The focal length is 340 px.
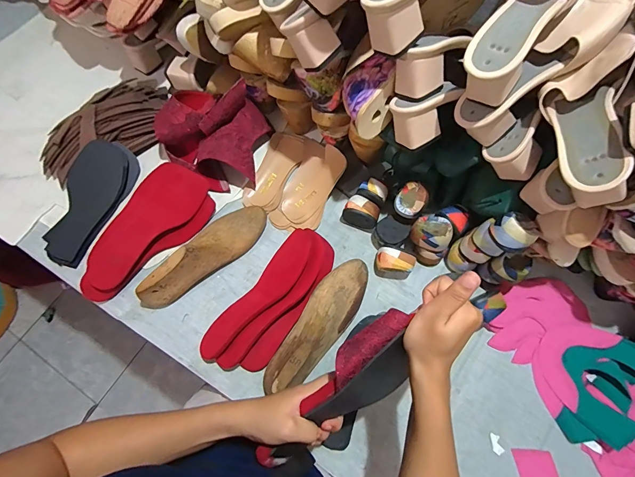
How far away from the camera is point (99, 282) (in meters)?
0.553

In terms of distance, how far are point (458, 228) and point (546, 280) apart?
0.588 feet

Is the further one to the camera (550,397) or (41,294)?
(41,294)

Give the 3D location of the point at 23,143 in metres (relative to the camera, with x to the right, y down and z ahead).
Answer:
(-0.579, -0.188, 0.670)

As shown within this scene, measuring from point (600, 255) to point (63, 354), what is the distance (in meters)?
1.590

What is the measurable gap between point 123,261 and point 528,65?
25.11 inches

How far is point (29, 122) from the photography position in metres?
0.685

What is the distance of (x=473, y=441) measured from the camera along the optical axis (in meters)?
0.500

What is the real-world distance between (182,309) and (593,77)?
633mm

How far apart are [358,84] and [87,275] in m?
0.516

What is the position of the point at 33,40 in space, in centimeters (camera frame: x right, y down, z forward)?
(-64.6, -45.1, 77.5)

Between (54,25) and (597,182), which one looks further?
(54,25)

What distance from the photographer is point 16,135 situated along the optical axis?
67.5cm

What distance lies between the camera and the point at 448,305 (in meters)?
0.302

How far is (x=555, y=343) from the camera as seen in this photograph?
535mm

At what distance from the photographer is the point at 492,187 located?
0.507 metres

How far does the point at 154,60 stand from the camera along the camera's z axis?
2.368 ft

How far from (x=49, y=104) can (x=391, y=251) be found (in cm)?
74.5

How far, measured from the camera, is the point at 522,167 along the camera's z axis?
44.5 cm

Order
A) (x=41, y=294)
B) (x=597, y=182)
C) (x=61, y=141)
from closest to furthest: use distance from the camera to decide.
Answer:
(x=597, y=182) → (x=61, y=141) → (x=41, y=294)

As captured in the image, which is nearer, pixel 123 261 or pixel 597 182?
pixel 597 182

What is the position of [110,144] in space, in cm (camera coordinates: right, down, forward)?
(-37.2, -16.9, 61.2)

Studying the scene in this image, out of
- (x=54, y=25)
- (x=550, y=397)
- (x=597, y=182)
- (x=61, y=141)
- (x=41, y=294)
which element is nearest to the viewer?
(x=597, y=182)
